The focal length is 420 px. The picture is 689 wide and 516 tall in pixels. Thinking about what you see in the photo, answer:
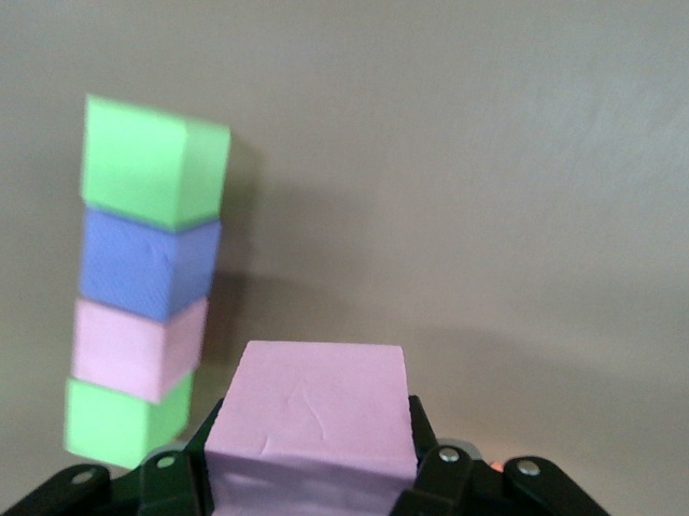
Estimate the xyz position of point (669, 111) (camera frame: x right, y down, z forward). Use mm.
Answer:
(188, -87, 241)

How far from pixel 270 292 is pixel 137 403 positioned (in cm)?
11.4

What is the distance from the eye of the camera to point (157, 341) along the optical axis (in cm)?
26.0

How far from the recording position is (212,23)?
0.879 ft

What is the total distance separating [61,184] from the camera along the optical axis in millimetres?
313

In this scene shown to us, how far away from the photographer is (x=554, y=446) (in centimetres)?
30.4

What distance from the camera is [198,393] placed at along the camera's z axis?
345 mm

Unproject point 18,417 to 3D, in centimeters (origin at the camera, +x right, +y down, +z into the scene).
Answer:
(-29.9, 14.4, 37.6)

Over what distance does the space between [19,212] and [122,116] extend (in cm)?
17.8

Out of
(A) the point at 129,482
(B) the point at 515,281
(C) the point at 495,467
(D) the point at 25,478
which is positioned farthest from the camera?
(D) the point at 25,478

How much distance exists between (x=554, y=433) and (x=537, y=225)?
156 millimetres

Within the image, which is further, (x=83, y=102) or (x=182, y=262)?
(x=83, y=102)

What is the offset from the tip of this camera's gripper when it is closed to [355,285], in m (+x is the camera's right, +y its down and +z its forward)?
(0.017, -0.041, 0.136)

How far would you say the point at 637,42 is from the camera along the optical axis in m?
0.236

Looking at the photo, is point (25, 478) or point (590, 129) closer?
point (590, 129)

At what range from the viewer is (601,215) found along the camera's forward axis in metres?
0.262

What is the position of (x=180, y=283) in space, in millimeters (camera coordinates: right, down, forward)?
(-105, 15, 261)

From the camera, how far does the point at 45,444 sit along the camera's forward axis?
1.246 feet

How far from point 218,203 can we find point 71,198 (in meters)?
0.124

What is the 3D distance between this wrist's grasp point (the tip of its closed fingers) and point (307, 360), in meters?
0.027

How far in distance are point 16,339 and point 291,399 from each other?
1.146ft

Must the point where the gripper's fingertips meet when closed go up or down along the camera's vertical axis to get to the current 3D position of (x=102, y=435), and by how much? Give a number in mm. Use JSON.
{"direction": "down", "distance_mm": 59}

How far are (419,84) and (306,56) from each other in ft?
0.245

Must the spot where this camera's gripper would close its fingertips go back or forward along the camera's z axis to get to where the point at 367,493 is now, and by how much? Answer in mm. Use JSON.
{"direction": "back", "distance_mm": 50}

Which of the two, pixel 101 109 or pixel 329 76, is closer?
pixel 101 109

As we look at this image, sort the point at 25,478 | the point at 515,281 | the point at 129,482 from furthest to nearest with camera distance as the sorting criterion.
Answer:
the point at 25,478 → the point at 515,281 → the point at 129,482

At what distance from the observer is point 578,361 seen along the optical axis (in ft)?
0.943
